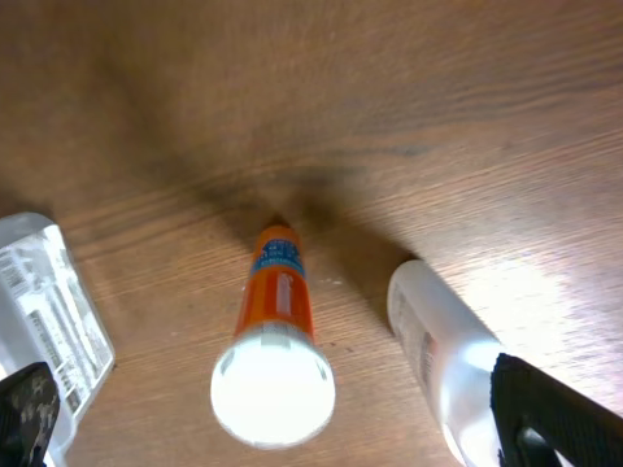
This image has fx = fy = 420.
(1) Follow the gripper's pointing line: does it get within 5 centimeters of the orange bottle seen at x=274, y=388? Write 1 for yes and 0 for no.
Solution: 1
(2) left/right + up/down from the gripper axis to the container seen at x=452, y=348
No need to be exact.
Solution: right by 7 centimeters, then down by 4 centimeters
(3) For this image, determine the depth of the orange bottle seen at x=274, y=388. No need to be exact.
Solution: 13 centimeters
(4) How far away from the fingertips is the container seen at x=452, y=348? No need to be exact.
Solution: 10 centimeters
